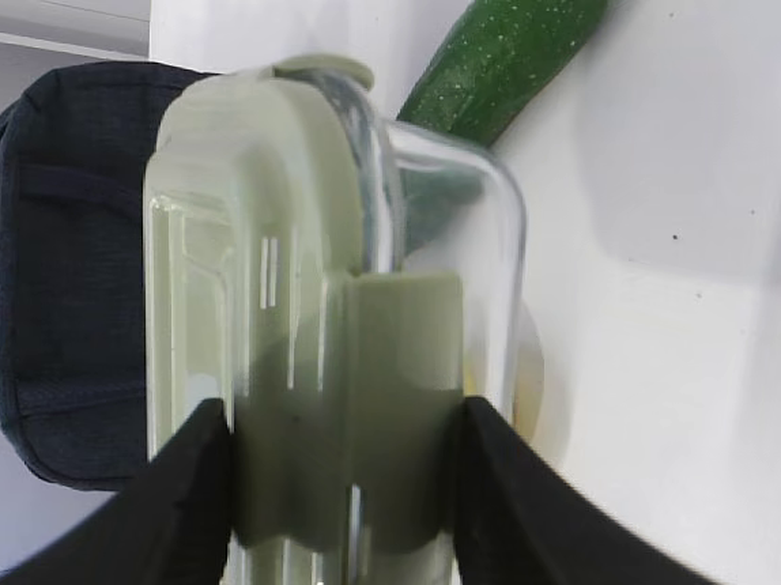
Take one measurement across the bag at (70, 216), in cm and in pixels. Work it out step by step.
Actual size ≈ 21.3 cm
Endpoints: (32, 470), (93, 64)
Size in pixels = √((93 - 32)² + (470 - 64)²) = 411 px
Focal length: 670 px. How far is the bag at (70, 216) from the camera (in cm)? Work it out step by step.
Distance from the camera = focal length × actual size / size in pixels = 670 × 21.3 / 411 = 34.7 cm
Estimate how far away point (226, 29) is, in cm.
58.6
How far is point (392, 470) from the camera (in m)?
0.097
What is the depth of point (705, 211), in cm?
21.5
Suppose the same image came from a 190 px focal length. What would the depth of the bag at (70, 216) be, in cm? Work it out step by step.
Distance from the camera = focal length × actual size / size in pixels = 190 × 21.3 / 411 = 9.8 cm
